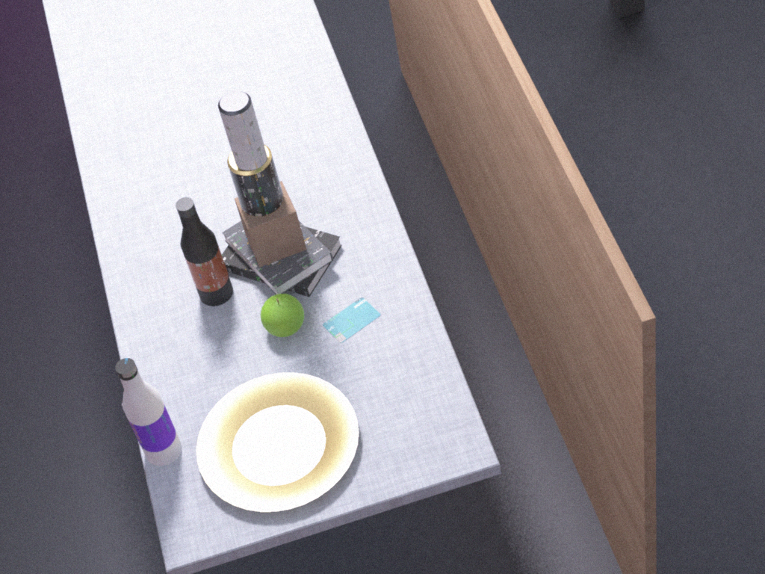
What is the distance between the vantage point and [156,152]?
2895 mm

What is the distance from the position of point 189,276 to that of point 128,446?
0.778m

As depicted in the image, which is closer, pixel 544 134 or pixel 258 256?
pixel 544 134

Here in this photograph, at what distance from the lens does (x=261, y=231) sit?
100.65 inches

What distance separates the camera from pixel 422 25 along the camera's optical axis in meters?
3.362

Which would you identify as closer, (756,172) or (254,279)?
(254,279)

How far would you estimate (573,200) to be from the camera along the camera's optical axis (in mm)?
2376

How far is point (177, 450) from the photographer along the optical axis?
2.444 m

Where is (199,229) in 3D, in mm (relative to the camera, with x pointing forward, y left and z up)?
(2513, 300, 93)

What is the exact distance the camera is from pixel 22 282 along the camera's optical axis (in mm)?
3686

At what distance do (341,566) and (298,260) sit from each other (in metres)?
0.768

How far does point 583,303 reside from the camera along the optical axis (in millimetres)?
2544

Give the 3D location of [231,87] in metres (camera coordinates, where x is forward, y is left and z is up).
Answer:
(2.979, 0.292, 0.387)

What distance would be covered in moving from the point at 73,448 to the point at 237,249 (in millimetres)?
926

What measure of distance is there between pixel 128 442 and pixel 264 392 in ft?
3.096

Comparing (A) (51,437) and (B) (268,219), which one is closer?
(B) (268,219)

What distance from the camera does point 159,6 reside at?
3162 millimetres

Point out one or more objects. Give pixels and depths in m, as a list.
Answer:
- can (243, 130): 2.395 m
- card (351, 320): 2.577 m
